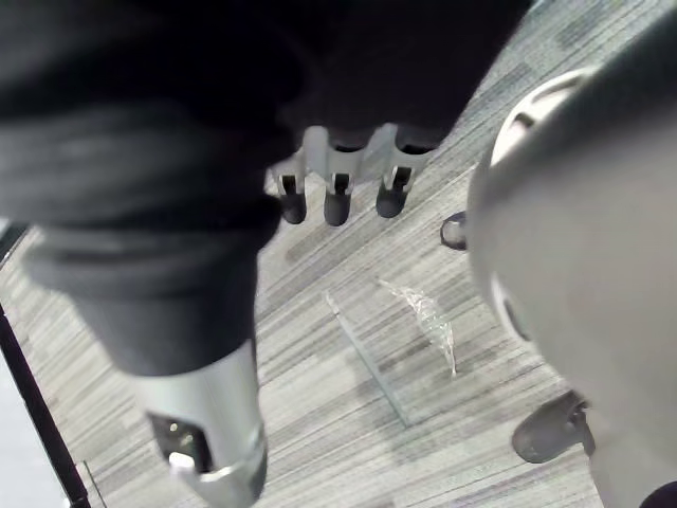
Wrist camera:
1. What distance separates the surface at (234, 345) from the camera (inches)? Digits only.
2.5
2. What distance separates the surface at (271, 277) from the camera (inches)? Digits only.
28.2
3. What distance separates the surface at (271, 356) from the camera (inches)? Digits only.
28.3
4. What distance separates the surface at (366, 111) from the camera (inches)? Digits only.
2.8
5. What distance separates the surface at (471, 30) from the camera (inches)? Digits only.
2.4
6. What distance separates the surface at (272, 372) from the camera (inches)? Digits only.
28.3
